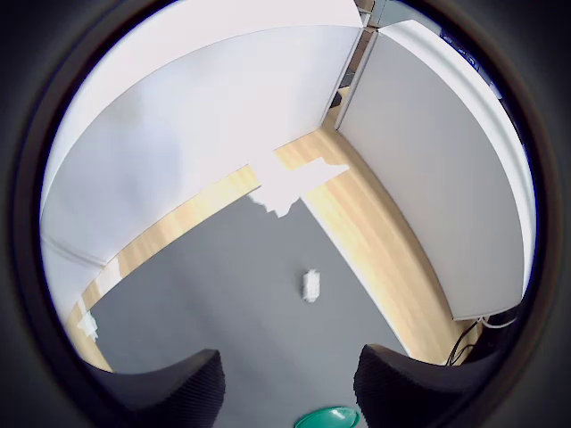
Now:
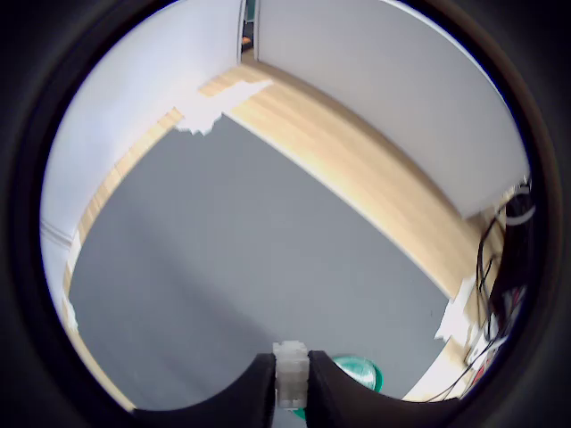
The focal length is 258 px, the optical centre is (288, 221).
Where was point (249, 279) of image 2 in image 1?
[295, 350]
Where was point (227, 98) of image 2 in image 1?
[305, 177]
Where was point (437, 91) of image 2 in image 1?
[478, 241]
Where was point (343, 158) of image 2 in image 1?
[387, 269]
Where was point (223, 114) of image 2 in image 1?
[300, 199]
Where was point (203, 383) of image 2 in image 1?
[234, 406]
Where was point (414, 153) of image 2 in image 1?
[438, 270]
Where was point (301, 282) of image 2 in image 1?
[330, 356]
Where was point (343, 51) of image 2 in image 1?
[424, 174]
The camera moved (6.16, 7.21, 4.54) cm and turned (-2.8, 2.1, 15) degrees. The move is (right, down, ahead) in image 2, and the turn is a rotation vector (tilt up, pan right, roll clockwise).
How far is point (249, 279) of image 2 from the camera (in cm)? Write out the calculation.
Match in image 1: (295, 350)
Lens distortion: too large to triangulate
Depth: about 18.9 cm
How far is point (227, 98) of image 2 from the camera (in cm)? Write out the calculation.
Match in image 1: (305, 177)
Lens distortion: too large to triangulate
Depth: about 24.4 cm
